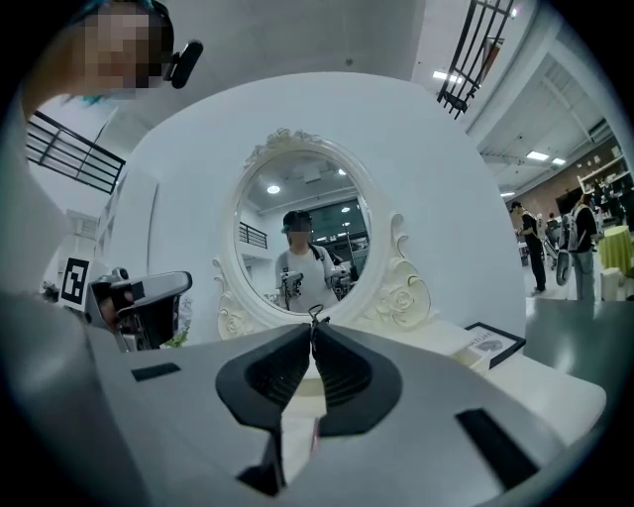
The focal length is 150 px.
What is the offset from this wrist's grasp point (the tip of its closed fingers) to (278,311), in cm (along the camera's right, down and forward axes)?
(-11.0, 13.1, 31.2)

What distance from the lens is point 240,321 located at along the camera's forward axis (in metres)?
0.412

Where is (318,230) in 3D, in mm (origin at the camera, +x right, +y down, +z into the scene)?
(1, -61, 468)

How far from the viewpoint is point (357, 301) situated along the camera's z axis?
0.365 m

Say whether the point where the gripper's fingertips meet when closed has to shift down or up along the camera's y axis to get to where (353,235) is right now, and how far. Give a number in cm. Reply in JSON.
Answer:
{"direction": "up", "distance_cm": 9.6}

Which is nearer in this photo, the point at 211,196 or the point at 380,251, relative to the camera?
the point at 380,251

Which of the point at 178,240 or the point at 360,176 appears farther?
the point at 178,240

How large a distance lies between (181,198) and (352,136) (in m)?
0.865

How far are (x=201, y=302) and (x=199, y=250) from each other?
0.210 metres

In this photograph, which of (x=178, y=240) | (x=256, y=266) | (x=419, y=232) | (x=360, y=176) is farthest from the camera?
(x=178, y=240)

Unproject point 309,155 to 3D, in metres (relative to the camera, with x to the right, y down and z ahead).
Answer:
(-0.032, -0.347, 0.500)

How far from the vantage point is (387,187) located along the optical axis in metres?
0.404

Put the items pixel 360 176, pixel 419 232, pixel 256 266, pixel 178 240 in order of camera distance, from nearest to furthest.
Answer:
pixel 419 232, pixel 360 176, pixel 256 266, pixel 178 240

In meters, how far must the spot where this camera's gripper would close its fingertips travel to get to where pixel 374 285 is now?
0.303

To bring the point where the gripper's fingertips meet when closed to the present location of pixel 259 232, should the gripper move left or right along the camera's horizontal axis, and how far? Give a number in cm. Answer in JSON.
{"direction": "left", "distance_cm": 20.2}

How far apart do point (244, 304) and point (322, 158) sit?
555mm

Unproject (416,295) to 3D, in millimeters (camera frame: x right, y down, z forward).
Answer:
(261, 122, 347)

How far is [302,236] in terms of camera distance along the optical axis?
1.569 ft

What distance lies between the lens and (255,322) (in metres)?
0.408

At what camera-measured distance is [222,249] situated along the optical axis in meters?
0.462

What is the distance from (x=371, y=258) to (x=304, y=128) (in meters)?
0.564

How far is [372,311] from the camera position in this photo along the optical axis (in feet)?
1.197

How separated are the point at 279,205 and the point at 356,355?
516mm

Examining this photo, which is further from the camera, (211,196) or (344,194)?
(211,196)

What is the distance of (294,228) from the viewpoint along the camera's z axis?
0.488 meters

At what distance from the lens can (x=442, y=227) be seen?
1.210 feet

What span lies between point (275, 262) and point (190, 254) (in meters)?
0.407
